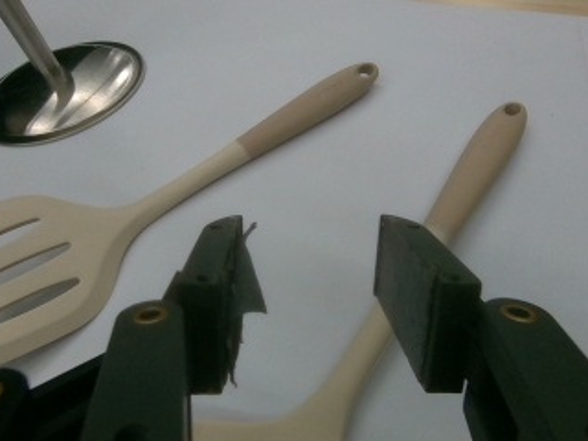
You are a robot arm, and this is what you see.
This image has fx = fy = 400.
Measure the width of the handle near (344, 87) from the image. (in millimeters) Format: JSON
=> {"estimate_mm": 21}
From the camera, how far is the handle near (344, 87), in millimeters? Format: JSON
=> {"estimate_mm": 273}
